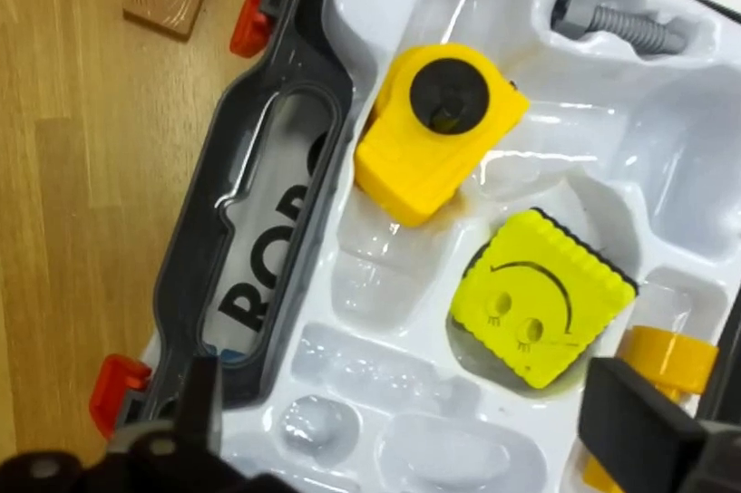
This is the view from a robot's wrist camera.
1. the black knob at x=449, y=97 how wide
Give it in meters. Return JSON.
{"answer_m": 0.030}
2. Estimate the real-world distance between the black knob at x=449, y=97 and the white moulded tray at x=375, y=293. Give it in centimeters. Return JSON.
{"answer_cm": 7.9}
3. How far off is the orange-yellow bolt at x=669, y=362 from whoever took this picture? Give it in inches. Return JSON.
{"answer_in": 9.9}
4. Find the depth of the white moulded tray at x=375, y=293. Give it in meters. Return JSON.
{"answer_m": 0.258}
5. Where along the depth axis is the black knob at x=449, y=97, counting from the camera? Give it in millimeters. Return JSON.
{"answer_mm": 250}
